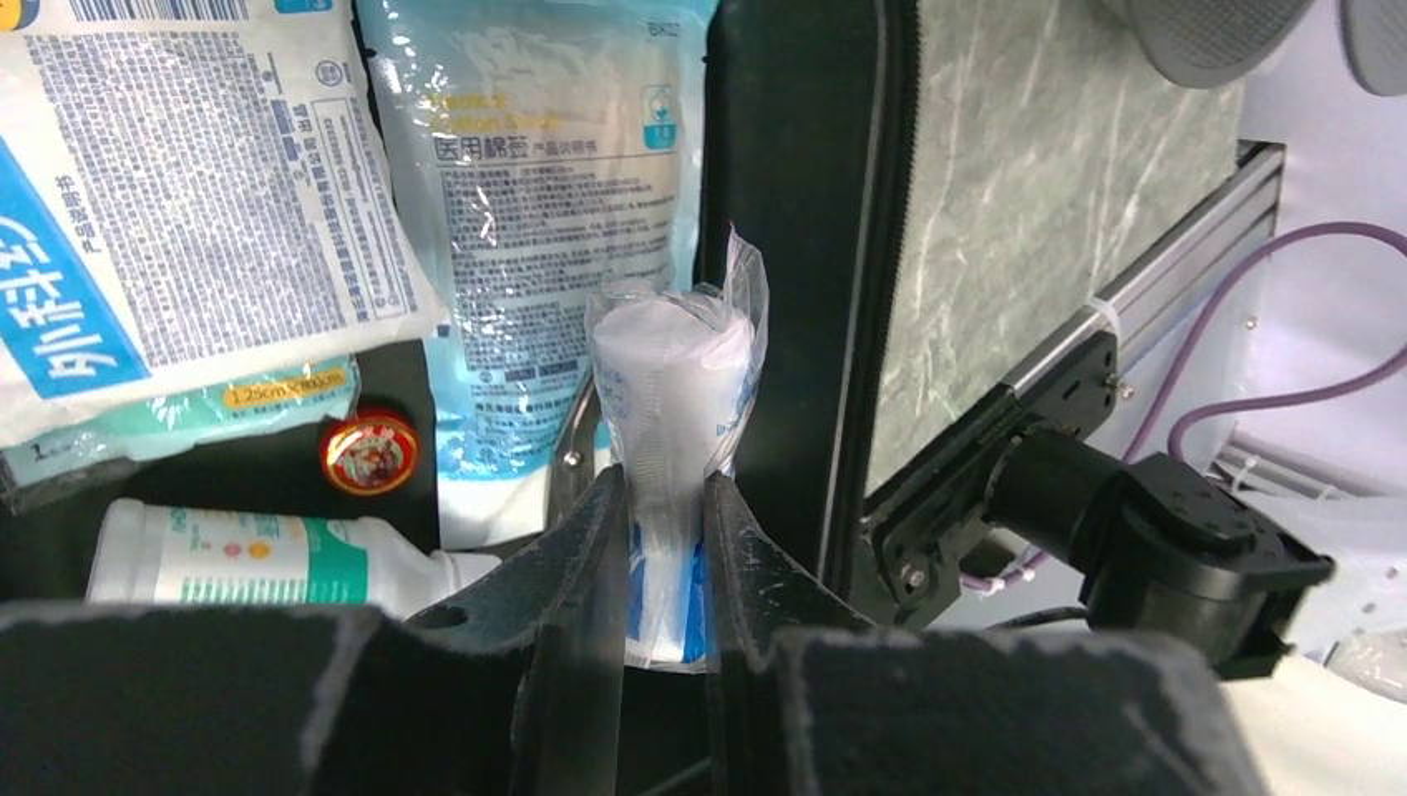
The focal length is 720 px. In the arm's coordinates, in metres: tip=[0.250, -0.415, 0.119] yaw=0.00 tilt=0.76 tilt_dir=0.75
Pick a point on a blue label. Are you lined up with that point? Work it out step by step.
Blue label: pixel (70, 347)
Where the gripper would land, going straight down: (530, 375)
Offset right in the image ≈ -0.096 m
Offset up in the image ≈ 0.030 m
Image right, in the arm's axes = (cos(yaw), sin(yaw)) = (cos(0.00), sin(0.00)) = (1.000, 0.000)
Image up, in the arm's axes = (-sin(yaw), cos(yaw)) = (0.000, 1.000)
Move = offset right × image right + offset up × image up = -0.096 × (1.000, 0.000) + 0.030 × (0.000, 1.000) = (-0.096, 0.030) m
Target = tip + move = (0.250, -0.415) + (-0.096, 0.030) = (0.154, -0.385) m
Length of the move = √((-0.096)² + 0.030²) = 0.101 m
Lined up (within 0.02 m)? 0.101 ≥ 0.02, so no
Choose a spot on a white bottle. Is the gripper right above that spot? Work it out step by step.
White bottle: pixel (178, 554)
Where the gripper would land, going straight down: (530, 375)
Offset right in the image ≈ -0.090 m
Offset up in the image ≈ -0.022 m
Image right, in the arm's axes = (cos(yaw), sin(yaw)) = (cos(0.00), sin(0.00)) = (1.000, 0.000)
Image up, in the arm's axes = (-sin(yaw), cos(yaw)) = (0.000, 1.000)
Move = offset right × image right + offset up × image up = -0.090 × (1.000, 0.000) + (-0.022) × (0.000, 1.000) = (-0.090, -0.022) m
Target = tip + move = (0.250, -0.415) + (-0.090, -0.022) = (0.160, -0.437) m
Length of the move = √((-0.090)² + (-0.022)²) = 0.093 m
Lined up (within 0.02 m)? 0.093 ≥ 0.02, so no
